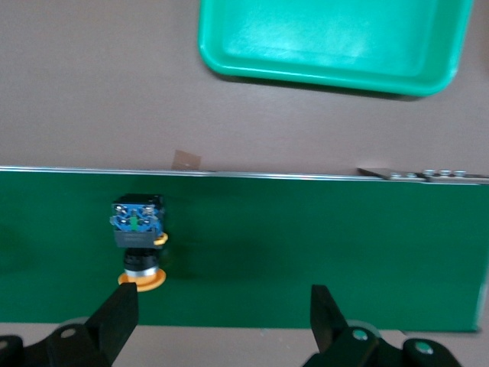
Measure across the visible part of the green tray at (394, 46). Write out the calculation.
True size: about 25.1 cm
Edges: (199, 48), (461, 48)
Apparent size = 461 - 199 = 262 px
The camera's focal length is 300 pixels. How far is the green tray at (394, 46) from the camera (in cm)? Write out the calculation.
Depth = focal length * true size / apparent size = 300 * 25.1 / 262 = 28.7 cm
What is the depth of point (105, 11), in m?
0.293
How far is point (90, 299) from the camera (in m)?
0.278
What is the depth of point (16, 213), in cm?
26.1
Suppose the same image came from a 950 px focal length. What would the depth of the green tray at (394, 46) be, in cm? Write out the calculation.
Depth = focal length * true size / apparent size = 950 * 25.1 / 262 = 91.0 cm
